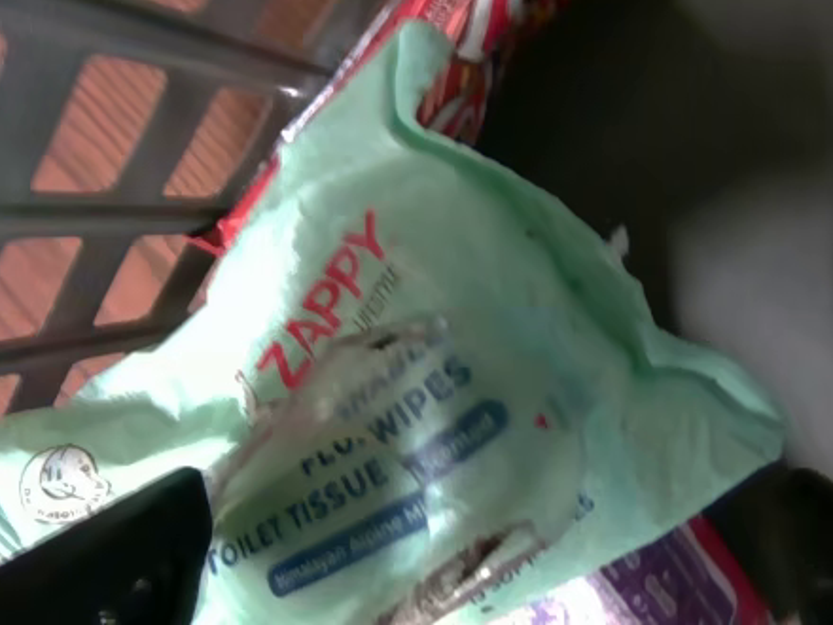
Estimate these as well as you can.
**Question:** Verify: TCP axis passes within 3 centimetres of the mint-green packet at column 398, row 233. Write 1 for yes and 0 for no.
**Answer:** 0

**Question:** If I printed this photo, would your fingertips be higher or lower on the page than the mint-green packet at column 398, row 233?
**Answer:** lower

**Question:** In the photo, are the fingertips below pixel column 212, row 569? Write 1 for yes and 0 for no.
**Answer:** 0

